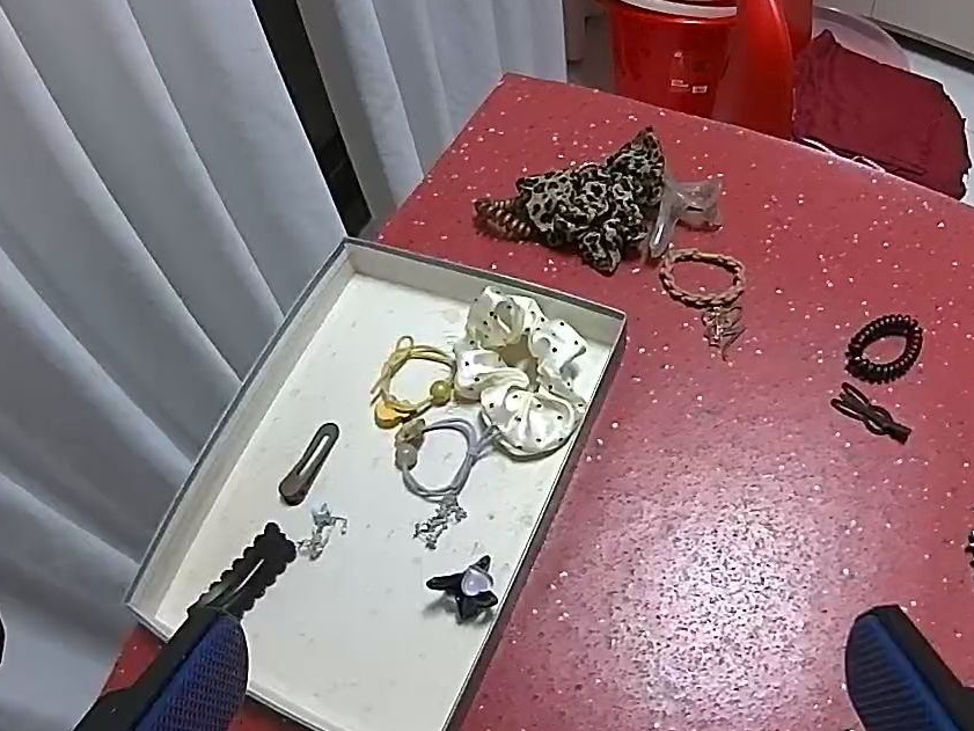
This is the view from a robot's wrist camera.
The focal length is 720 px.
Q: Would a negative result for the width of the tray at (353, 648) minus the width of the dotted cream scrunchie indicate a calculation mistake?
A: Yes
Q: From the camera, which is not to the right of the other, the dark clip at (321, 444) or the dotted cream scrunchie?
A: The dark clip
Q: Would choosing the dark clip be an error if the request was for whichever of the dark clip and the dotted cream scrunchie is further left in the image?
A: No
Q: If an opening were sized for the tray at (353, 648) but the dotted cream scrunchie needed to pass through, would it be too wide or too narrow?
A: Too wide
